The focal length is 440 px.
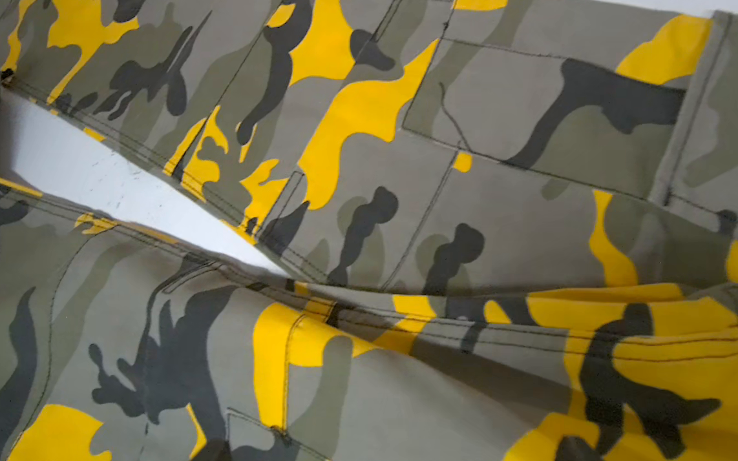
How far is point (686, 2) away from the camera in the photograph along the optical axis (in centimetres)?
24.2

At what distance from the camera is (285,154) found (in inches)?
11.98

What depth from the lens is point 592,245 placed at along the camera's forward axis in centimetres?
22.1

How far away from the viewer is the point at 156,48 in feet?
1.262

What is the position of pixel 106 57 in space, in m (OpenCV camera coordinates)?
(-0.238, -0.148, 0.404)

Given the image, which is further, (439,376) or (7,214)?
(7,214)

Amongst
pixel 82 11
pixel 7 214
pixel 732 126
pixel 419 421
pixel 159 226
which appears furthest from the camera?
pixel 82 11

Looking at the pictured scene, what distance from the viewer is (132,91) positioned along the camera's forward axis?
0.379 meters

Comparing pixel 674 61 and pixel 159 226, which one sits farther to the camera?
pixel 159 226

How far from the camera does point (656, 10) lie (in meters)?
0.247

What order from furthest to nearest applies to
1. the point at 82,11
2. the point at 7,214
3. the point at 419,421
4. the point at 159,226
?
the point at 82,11 > the point at 7,214 > the point at 159,226 > the point at 419,421

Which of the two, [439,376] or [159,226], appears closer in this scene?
[439,376]

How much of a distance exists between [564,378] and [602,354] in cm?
2.0

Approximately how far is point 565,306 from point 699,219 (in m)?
0.081

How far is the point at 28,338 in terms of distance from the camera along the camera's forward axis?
0.335 metres

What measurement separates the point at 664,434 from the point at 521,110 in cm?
17.1

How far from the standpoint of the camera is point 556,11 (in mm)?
267

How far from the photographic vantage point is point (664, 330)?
182mm

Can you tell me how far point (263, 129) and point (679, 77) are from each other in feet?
0.860

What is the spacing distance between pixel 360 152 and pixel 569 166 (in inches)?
5.00

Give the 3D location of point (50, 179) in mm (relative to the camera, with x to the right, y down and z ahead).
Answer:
(-269, -41, 382)

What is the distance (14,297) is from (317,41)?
0.299 meters

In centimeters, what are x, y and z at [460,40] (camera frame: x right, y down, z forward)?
(6.2, -11.9, 28.5)
